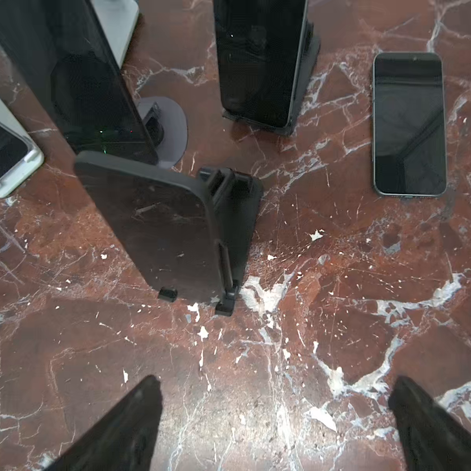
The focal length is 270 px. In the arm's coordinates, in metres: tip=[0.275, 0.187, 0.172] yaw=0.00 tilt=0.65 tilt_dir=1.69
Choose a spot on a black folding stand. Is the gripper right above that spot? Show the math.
Black folding stand: at (179, 219)
Going straight down, the gripper lands at: (285, 326)
Error right in the image ≈ -0.052 m
Error up in the image ≈ 0.067 m
Image right, in the arm's axes = (cos(yaw), sin(yaw)) = (cos(0.00), sin(0.00)) = (1.000, 0.000)
Image up, in the arm's axes = (-sin(yaw), cos(yaw)) = (0.000, 1.000)
Move = error right * image right + error up * image up = -0.052 * (1.000, 0.000) + 0.067 * (0.000, 1.000) = (-0.052, 0.067) m
Goal = tip + move = (0.275, 0.187) + (-0.052, 0.067) = (0.223, 0.254) m
Distance to move = sqrt((-0.052)^2 + 0.067^2) = 0.085 m
Lined up (within 0.02 m)? 0.085 >= 0.02, so no
